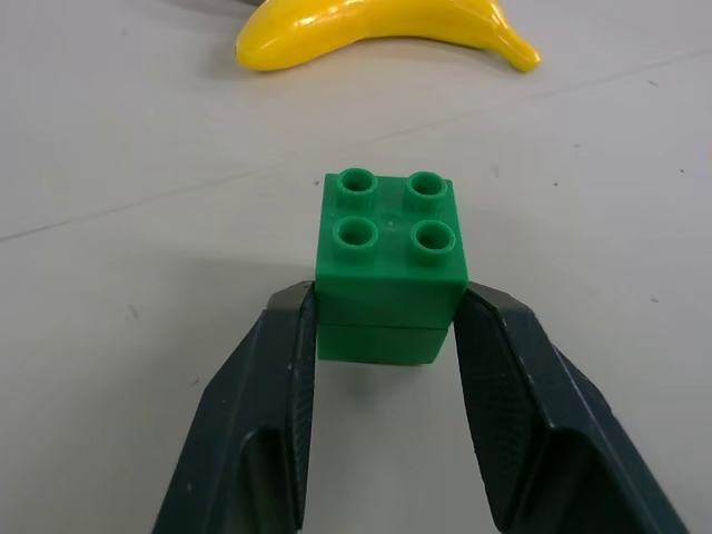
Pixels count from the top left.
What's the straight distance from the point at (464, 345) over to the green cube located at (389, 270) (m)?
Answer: It comes to 0.023 m.
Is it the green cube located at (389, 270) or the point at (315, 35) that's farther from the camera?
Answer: The point at (315, 35) is further.
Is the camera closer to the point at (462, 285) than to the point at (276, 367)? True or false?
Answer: false
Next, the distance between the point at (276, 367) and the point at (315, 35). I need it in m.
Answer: Close to 0.190 m.
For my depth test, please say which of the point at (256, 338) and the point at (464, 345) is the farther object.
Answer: The point at (464, 345), it's more distant.
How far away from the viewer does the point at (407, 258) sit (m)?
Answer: Roughly 0.092 m from the viewpoint.
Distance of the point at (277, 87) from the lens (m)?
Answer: Its depth is about 0.199 m.
